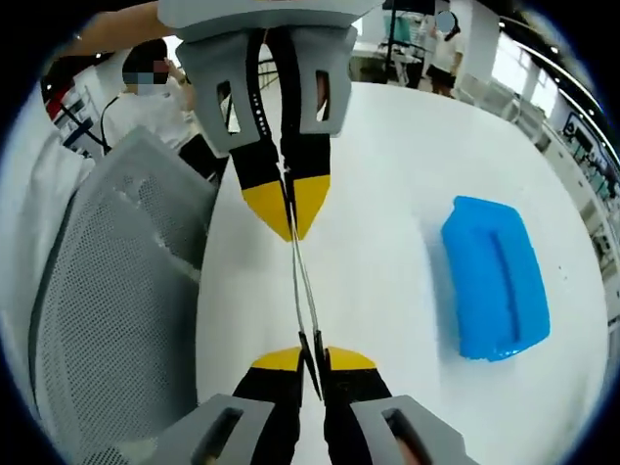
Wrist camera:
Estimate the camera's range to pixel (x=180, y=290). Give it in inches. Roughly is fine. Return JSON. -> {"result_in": 8}
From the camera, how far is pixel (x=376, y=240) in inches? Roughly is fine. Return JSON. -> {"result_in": 8}
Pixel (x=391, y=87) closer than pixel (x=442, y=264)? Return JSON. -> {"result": false}
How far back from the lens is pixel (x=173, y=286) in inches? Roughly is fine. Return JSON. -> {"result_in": 8}
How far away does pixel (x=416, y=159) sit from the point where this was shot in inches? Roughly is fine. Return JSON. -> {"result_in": 11}
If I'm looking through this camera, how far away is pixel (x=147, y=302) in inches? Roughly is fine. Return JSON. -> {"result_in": 6}
